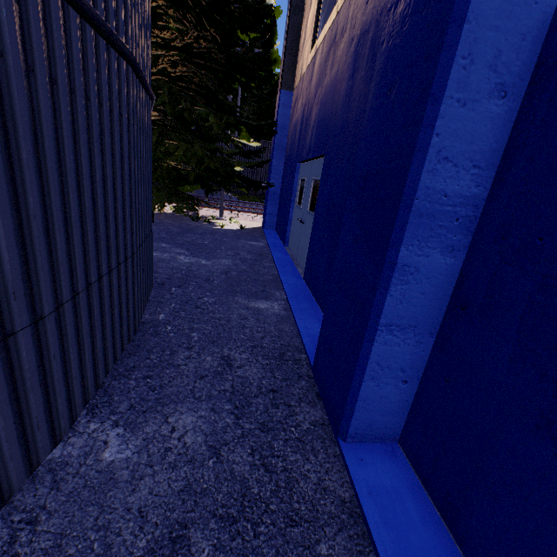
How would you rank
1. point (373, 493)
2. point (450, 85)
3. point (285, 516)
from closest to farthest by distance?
1. point (450, 85)
2. point (285, 516)
3. point (373, 493)

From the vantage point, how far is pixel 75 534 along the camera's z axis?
1.49 meters

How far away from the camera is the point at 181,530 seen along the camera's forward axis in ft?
5.17

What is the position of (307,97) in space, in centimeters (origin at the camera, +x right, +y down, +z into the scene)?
(77, -477, 736)

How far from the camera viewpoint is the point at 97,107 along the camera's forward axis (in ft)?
6.69

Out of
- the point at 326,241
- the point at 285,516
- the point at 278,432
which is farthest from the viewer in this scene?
the point at 326,241

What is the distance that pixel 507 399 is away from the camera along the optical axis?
1.43 meters

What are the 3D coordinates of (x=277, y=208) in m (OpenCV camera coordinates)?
(-0.05, -2.86, 11.35)

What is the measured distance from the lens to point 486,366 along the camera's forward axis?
1.57 meters

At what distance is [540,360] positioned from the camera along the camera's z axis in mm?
1300

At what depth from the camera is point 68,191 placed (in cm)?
178

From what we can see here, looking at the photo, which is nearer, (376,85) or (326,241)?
(376,85)

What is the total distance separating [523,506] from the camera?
4.31 feet

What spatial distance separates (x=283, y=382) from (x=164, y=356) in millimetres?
1310

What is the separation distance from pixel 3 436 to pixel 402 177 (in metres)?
2.67

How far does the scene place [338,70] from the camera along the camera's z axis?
488 cm

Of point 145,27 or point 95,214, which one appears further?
point 145,27

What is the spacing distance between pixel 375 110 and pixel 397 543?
2864mm

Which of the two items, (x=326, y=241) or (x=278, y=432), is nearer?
(x=278, y=432)

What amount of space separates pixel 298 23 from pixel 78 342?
466 inches

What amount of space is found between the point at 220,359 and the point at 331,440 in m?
1.40

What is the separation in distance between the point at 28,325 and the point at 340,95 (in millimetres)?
5104

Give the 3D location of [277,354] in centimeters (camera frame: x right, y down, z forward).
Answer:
(-2, 91, 332)
